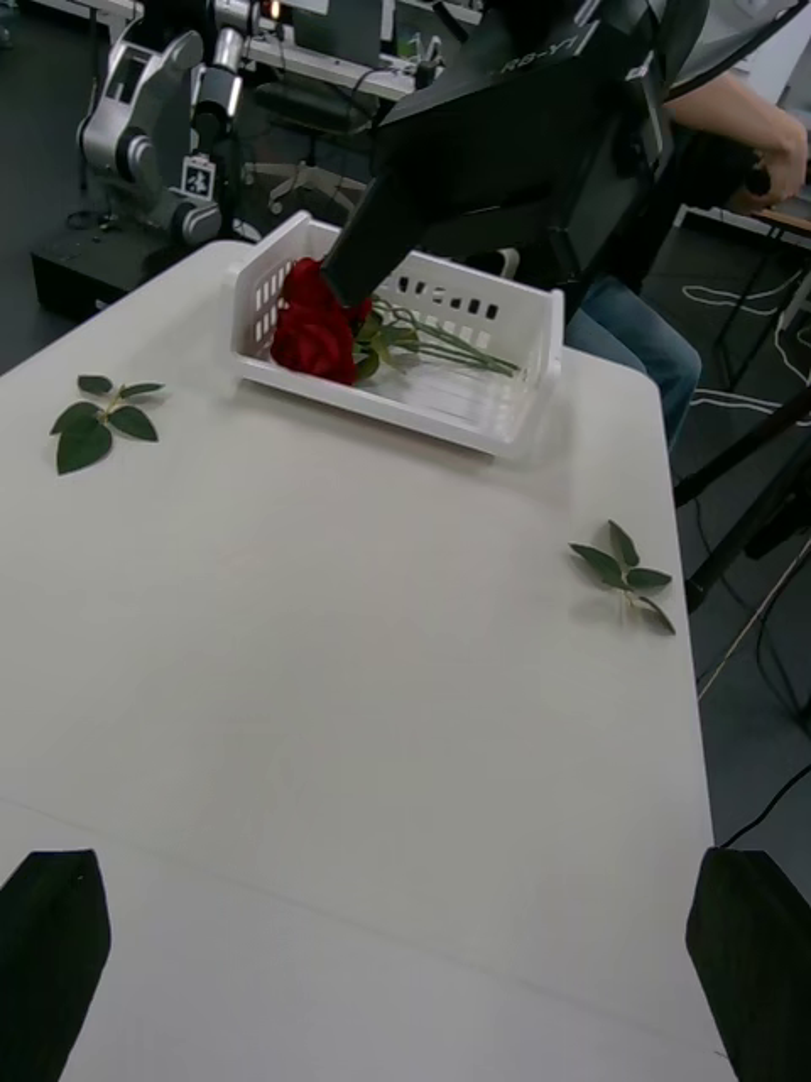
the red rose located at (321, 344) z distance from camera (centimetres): 72
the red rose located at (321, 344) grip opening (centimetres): 9
